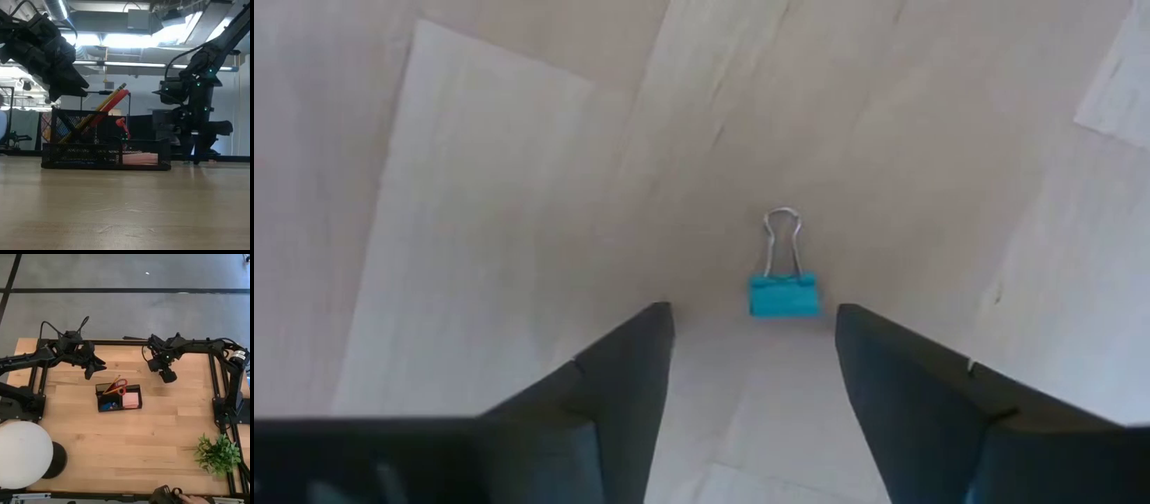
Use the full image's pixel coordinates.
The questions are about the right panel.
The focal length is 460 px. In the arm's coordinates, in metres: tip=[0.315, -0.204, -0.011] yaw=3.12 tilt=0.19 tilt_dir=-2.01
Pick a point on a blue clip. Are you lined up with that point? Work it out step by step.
Blue clip: pixel (783, 291)
Going straight down, the gripper lands at: (744, 325)
Error right in the picture ≈ 0.009 m
Error up in the picture ≈ 0.009 m
Picture right, in the arm's axes = (cos(yaw), sin(yaw)) = (cos(3.12), sin(3.12)) = (-1.000, 0.022)
Picture up, in the arm's axes = (-sin(yaw), cos(yaw)) = (-0.022, -1.000)
Move = error right × picture right + error up × picture up = 0.009 × (-1.000, 0.022) + 0.009 × (-0.022, -1.000) = (-0.009, -0.009) m
New position = tip + move = (0.315, -0.204) + (-0.009, -0.009) = (0.306, -0.213) m
Length of the move = √((-0.009)² + (-0.009)²) = 0.013 m
Lined up (within 0.02 m)? 0.013 < 0.02, so yes
